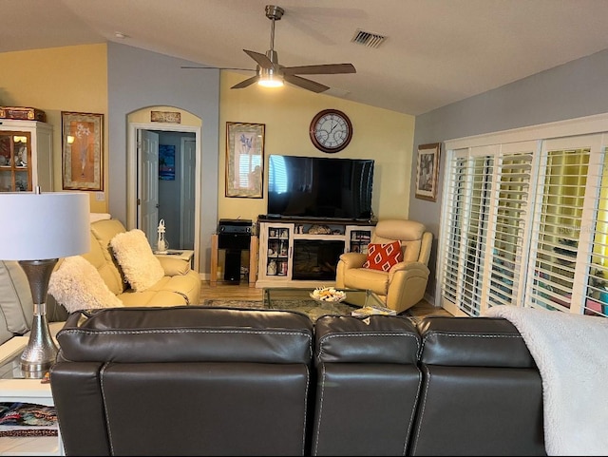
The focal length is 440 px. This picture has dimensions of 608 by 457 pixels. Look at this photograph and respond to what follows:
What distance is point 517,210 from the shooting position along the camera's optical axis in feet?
11.9

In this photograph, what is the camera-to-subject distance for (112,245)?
140 inches

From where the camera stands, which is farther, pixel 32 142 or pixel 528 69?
pixel 32 142

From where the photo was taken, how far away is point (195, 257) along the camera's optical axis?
5.92 metres

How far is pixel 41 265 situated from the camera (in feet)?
6.26

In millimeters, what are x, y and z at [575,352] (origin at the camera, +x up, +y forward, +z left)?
(-370, 1300, -807)

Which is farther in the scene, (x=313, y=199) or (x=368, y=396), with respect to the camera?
(x=313, y=199)

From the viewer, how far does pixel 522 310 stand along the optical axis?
4.66 ft

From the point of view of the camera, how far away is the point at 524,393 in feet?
4.04

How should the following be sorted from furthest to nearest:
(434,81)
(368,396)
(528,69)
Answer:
(434,81), (528,69), (368,396)

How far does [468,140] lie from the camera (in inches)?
177

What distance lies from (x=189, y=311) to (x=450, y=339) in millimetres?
802

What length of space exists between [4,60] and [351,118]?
14.5 feet

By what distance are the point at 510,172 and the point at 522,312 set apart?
111 inches

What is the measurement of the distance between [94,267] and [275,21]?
7.58 ft

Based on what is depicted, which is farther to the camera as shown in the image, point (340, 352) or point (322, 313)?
point (322, 313)

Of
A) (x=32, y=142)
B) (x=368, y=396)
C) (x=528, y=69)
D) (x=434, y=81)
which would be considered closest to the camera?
(x=368, y=396)

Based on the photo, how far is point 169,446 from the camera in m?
1.19

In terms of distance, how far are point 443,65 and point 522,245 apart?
5.39ft

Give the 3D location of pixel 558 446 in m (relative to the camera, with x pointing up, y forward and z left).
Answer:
(-0.59, 1.19, -0.69)

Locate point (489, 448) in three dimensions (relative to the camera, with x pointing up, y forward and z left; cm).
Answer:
(-63, 125, -53)

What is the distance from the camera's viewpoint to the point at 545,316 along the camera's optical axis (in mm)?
1378

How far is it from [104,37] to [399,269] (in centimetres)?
439
